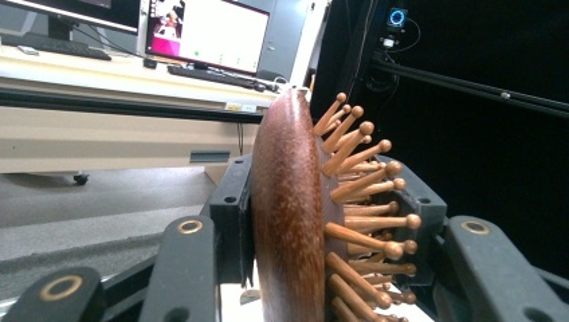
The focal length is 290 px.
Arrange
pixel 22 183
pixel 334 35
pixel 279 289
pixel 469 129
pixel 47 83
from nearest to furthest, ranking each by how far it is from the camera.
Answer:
pixel 279 289 < pixel 47 83 < pixel 469 129 < pixel 334 35 < pixel 22 183

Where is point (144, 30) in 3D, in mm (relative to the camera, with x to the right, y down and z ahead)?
(-674, -627, 1385)

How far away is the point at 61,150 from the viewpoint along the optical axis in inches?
44.19

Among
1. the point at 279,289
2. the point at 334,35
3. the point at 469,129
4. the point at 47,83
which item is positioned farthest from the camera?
the point at 334,35

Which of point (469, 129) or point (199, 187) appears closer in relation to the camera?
point (469, 129)

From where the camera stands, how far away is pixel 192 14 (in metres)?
1.451

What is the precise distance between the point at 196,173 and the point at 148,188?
38.1 cm

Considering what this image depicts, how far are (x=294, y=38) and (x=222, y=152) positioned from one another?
4.054 metres

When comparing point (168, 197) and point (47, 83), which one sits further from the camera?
point (168, 197)

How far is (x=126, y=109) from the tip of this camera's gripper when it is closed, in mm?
936

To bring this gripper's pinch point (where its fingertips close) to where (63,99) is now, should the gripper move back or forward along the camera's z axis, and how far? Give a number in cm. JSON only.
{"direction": "forward", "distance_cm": 67.5}

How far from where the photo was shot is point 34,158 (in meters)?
1.088

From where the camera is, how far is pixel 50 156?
1112 millimetres

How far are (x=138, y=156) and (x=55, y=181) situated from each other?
661 millimetres

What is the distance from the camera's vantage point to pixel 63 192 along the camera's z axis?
150.4 cm

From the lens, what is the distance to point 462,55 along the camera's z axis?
1087 mm

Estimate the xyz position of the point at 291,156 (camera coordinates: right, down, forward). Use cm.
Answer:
(0.2, -0.1, 7.4)

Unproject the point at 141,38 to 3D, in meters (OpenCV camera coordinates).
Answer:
(-0.693, -0.593, 1.397)

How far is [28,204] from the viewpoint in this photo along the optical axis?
136.0 cm

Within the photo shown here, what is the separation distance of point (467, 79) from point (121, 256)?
5.094 feet

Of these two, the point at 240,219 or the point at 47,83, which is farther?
the point at 47,83

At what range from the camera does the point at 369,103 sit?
56.28 inches

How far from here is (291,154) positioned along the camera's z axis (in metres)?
0.074

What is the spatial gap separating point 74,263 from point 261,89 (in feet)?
3.735

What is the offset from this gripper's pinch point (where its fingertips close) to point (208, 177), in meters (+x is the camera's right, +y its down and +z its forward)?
(-0.549, 0.110, 1.945)

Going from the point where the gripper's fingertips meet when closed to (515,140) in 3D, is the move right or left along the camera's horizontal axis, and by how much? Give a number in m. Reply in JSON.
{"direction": "right", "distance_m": 0.766}

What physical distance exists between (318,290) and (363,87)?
1.426 metres
